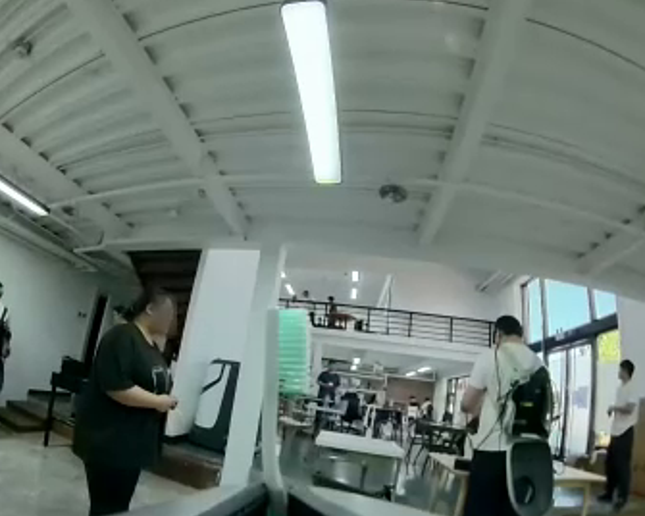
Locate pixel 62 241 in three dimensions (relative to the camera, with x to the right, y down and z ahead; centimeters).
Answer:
(-366.2, -49.1, 332.2)

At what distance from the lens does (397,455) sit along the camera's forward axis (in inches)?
68.99

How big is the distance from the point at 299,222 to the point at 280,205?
28.2cm

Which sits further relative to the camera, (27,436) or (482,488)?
(27,436)

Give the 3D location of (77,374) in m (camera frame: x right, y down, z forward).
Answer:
(-2.554, 1.067, 2.216)

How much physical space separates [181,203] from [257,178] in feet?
3.31

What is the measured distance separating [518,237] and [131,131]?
10.793 ft

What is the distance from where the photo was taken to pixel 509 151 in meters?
1.76

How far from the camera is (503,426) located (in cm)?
122.6

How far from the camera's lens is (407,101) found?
164.5 centimetres

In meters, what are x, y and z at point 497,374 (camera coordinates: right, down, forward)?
(0.962, 0.560, 1.389)

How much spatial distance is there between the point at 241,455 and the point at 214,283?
1.84 meters

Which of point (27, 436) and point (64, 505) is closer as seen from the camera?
point (64, 505)

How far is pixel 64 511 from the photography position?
0.91m

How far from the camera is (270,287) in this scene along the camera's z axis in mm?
2687

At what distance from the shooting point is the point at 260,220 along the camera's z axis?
2.94 metres

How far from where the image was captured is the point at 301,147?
2.10m

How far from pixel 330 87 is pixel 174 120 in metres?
1.07

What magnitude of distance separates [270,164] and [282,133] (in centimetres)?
32.9

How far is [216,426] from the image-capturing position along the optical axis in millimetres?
2418

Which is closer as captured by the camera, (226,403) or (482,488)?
(482,488)
